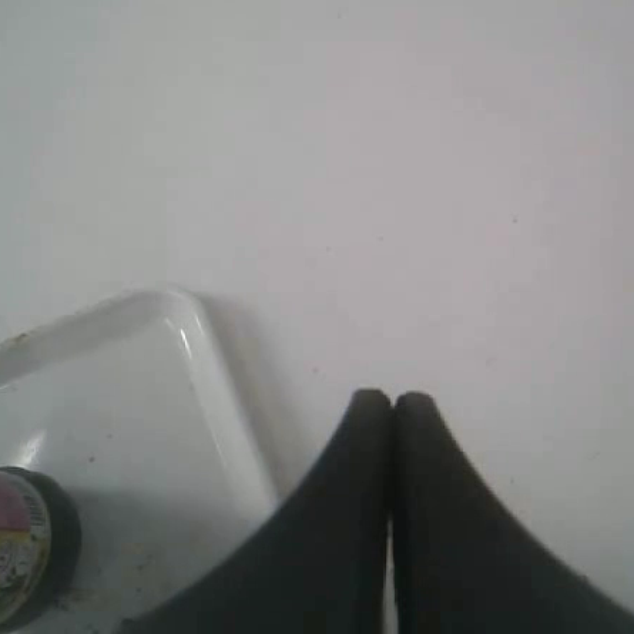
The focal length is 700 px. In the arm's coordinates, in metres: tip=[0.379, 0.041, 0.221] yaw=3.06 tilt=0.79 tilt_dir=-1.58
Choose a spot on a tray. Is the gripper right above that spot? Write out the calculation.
Tray: pixel (111, 399)
Spot straight below the gripper: (411, 537)
Offset right in the image ≈ -0.143 m
Offset up in the image ≈ 0.060 m
Image right, in the arm's axes = (cos(yaw), sin(yaw)) = (cos(3.06), sin(3.06)) = (-0.997, 0.082)
Image up, in the arm's axes = (-sin(yaw), cos(yaw)) = (-0.082, -0.997)
Move = offset right × image right + offset up × image up = -0.143 × (-0.997, 0.082) + 0.060 × (-0.082, -0.997) = (0.138, -0.072) m
New position = tip + move = (0.379, 0.041) + (0.138, -0.072) = (0.517, -0.031) m
Distance to move = √(0.138² + (-0.072)²) = 0.156 m
Lined up (within 0.02 m)? 0.156 ≥ 0.02, so no
